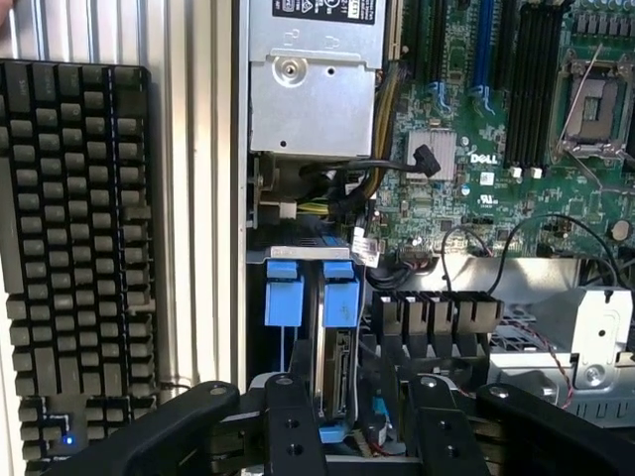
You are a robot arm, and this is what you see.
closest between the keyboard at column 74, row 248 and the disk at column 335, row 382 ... The disk.
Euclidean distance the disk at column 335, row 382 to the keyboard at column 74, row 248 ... 25 cm.
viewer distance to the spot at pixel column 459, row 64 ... 35 cm.
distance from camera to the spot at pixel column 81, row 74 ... 30 cm.
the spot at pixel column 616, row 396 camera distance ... 33 cm.
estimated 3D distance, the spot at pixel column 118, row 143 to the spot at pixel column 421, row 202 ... 27 cm.
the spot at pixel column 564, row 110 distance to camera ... 36 cm.
